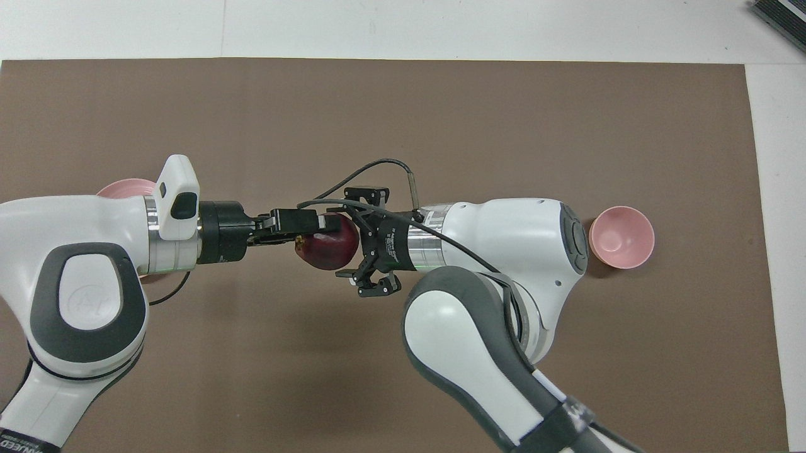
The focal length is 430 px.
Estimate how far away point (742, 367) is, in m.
0.850
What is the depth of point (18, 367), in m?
0.822
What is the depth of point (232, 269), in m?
0.858
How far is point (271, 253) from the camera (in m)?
0.866
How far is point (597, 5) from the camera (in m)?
0.964
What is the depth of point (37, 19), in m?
0.944
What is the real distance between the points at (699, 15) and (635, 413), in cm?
86.9
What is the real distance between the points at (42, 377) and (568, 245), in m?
0.541
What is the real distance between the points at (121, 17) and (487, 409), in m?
1.087
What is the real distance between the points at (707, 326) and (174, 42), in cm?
125.3
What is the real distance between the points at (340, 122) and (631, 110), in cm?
62.2
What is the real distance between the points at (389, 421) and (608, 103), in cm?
79.6
